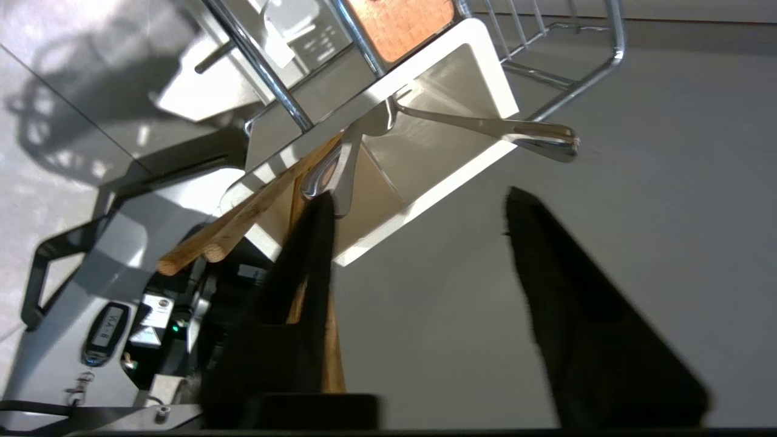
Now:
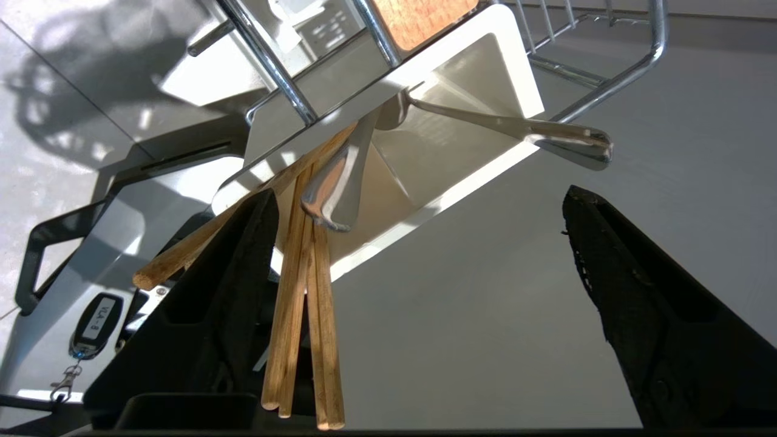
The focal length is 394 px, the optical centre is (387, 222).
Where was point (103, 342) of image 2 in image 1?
[112, 350]
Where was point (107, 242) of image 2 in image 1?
[111, 256]
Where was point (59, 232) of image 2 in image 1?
[63, 248]
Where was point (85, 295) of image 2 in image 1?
[91, 308]
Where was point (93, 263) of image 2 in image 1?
[97, 276]
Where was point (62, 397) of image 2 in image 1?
[77, 402]
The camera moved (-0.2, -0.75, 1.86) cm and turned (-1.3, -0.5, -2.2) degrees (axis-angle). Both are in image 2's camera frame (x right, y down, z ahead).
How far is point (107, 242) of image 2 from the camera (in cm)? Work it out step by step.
Match in image 1: (111, 256)
Lens distortion: small
Corrected for the turn = (111, 256) rotated by (1.3, 0.5, 2.2) degrees = (116, 236)
Shift in x = 116 - 107 = 9 px, too small to triangulate
Depth ≈ 52.7 cm
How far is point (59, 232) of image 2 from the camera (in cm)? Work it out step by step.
Match in image 1: (63, 248)
Lens distortion: small
Corrected for the turn = (63, 248) rotated by (1.3, 0.5, 2.2) degrees = (68, 227)
Shift in x = 68 - 59 = 9 px, too small to triangulate
Depth ≈ 52.6 cm
